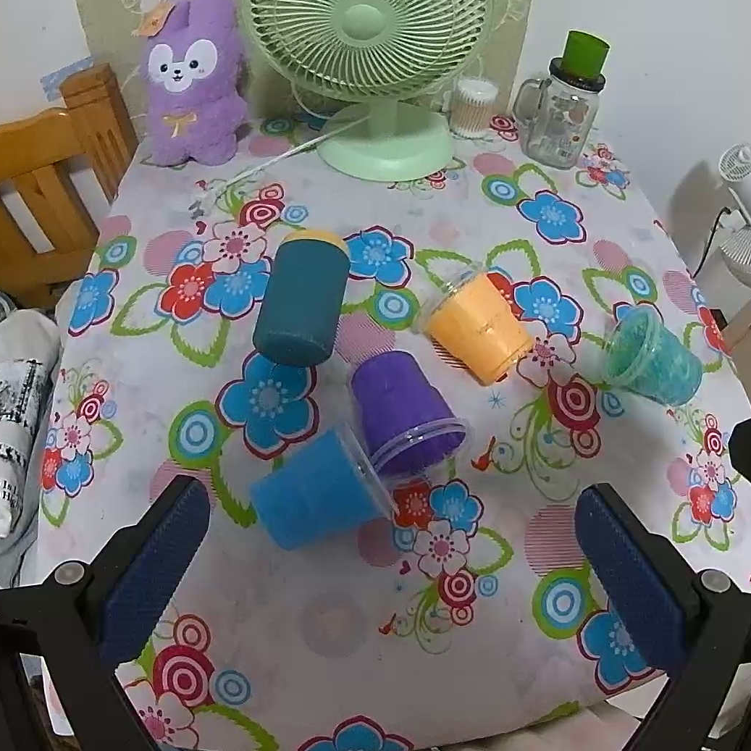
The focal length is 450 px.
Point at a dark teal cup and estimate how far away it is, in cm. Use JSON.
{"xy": [302, 300], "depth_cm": 34.3}
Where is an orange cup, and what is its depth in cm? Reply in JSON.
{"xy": [479, 329], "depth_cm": 33.1}
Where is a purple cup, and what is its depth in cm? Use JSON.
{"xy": [407, 413], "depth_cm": 28.4}
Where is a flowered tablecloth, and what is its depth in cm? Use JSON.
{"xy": [313, 630], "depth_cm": 26.6}
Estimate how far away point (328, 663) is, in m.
0.254
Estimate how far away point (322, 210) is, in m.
0.465
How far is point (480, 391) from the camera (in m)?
0.366
